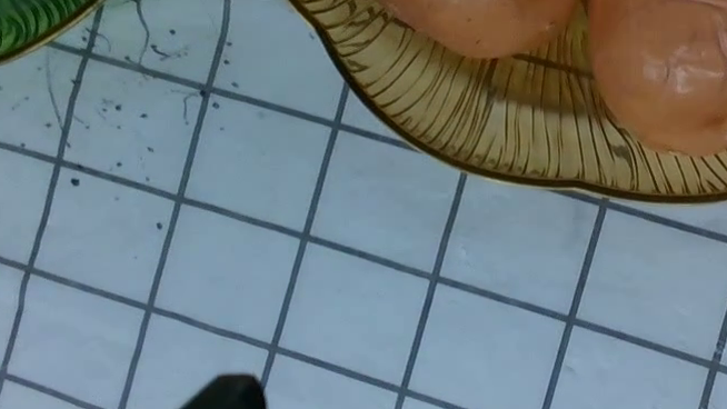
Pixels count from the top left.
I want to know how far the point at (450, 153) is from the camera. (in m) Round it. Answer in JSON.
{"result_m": 0.31}
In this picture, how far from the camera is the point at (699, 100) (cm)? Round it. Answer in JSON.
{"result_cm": 26}
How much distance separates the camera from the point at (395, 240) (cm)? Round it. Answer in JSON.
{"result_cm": 35}
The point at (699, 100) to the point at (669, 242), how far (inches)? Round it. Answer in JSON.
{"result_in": 3}
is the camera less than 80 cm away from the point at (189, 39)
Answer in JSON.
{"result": true}
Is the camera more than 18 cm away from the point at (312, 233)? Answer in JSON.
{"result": true}
